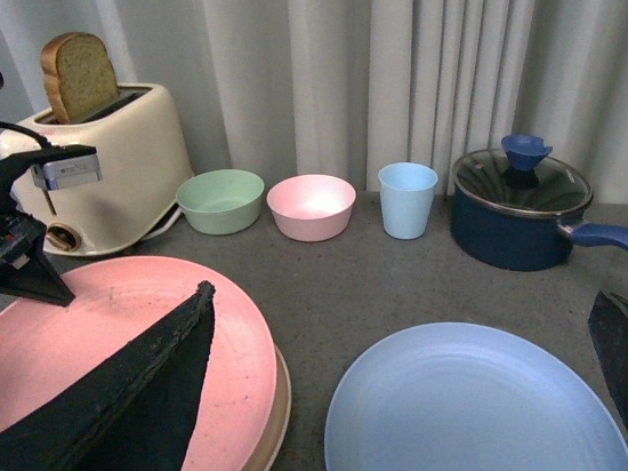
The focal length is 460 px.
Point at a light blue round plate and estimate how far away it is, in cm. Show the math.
Location: (475, 409)
Opposite edges: (333, 396), (596, 396)
Size in the image = 596 - 333 = 263 px
True size ≈ 21.4 cm
Distance from the camera = focal length · true size / size in the image = 460 · 21.4 / 263 = 37.4 cm
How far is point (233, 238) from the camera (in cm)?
59.3
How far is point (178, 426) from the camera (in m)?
0.084
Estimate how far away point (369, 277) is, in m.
0.533
